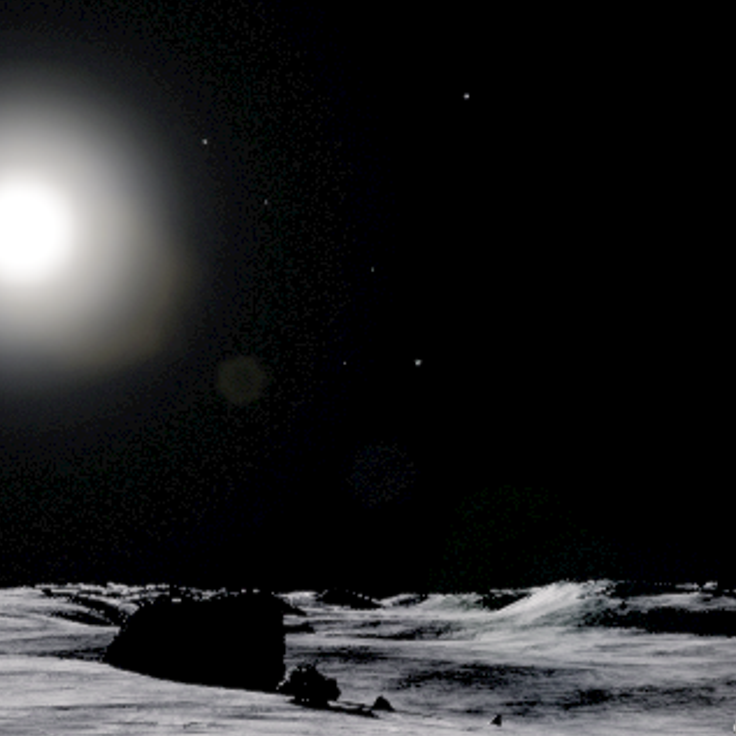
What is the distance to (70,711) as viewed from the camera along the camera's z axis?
22101 mm

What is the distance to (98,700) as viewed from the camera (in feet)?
84.0

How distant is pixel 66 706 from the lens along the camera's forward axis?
2349 cm

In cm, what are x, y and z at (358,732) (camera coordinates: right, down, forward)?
(-39, 1084, 2092)

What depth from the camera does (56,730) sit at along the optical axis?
18.0 m

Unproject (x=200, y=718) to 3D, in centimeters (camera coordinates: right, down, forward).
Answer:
(-524, 1097, 2161)

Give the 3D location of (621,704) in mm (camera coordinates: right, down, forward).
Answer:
(26586, 37016, 79933)

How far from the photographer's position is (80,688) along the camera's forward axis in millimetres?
28992

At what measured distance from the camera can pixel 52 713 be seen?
21.4 meters

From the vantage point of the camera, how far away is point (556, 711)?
73.3m

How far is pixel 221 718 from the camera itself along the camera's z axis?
21.9 m

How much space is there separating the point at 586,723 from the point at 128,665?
44.4 meters

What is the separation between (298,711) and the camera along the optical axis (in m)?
25.1
